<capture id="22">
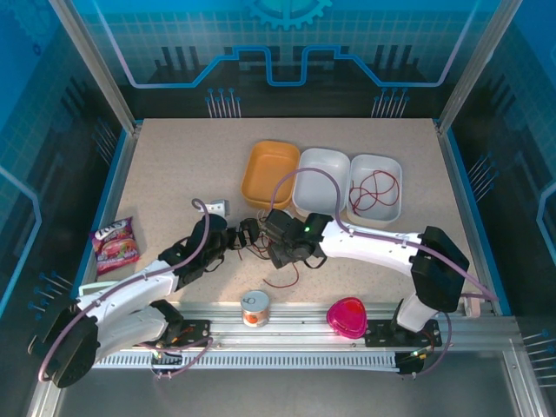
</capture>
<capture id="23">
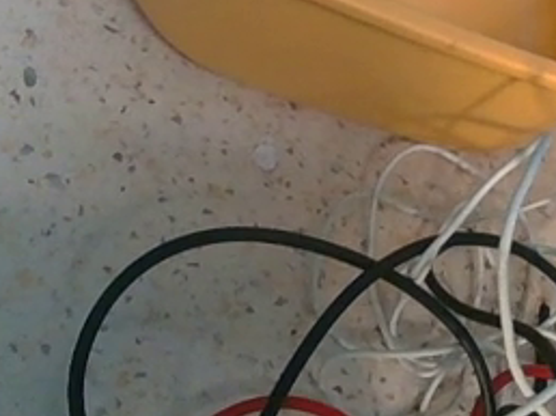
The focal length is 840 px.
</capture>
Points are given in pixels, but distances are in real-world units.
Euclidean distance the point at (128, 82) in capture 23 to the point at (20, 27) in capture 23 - 30 millimetres.
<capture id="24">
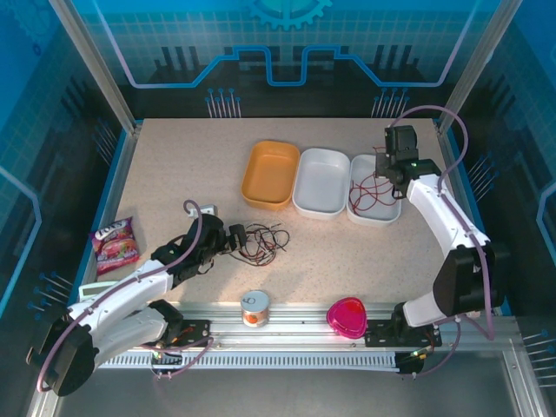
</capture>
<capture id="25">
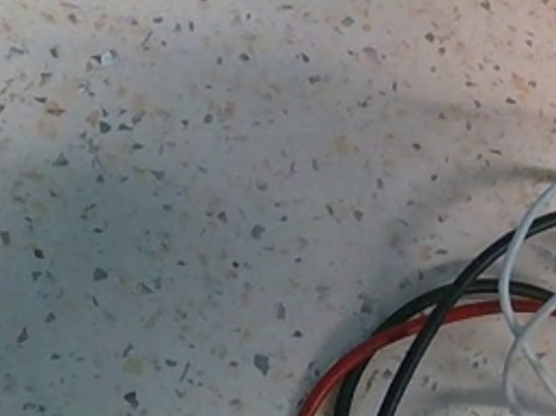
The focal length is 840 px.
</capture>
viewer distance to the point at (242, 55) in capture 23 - 213 millimetres.
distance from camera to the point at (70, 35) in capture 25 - 188 millimetres.
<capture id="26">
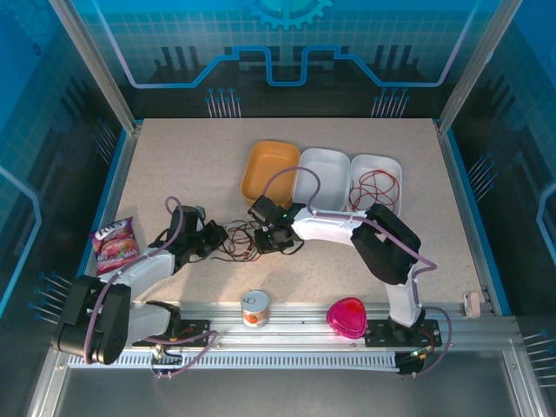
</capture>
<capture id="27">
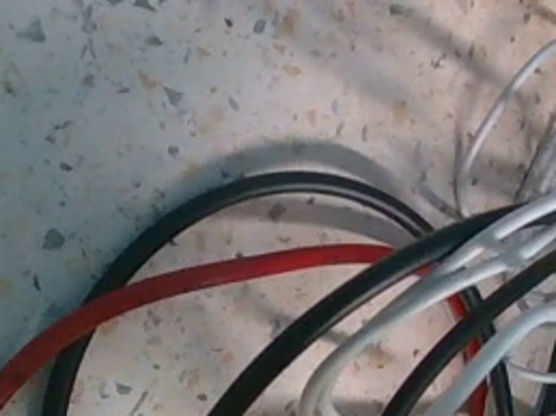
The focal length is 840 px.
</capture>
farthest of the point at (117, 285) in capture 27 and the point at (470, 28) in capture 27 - The point at (470, 28) in capture 27.
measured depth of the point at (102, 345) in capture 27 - 114 millimetres.
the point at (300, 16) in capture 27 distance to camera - 127 millimetres.
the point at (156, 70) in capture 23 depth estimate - 228 millimetres.
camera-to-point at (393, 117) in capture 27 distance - 140 millimetres.
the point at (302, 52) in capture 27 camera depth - 128 millimetres.
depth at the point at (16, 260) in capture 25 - 174 millimetres.
